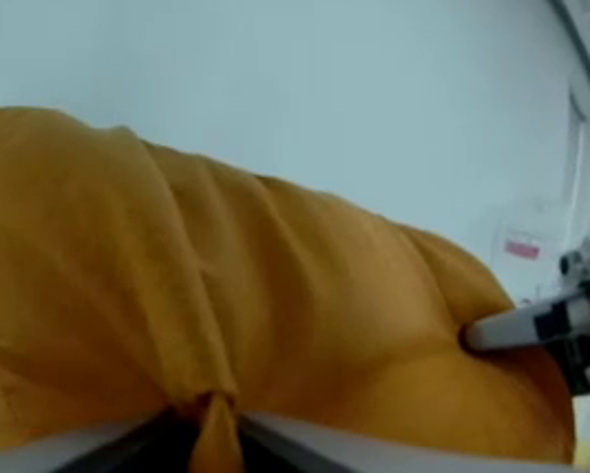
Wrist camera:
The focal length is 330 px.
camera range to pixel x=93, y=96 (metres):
0.57
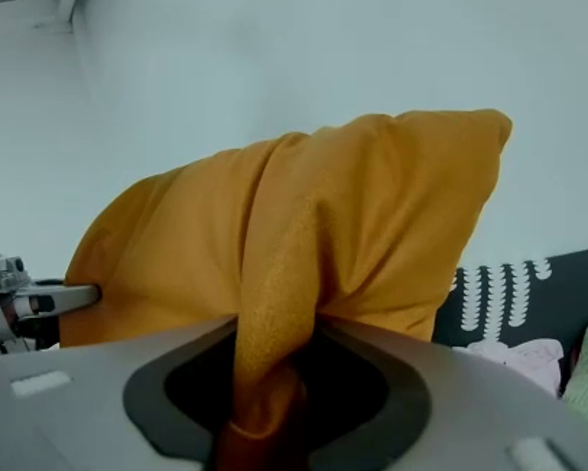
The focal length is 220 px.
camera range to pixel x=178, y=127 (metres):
0.86
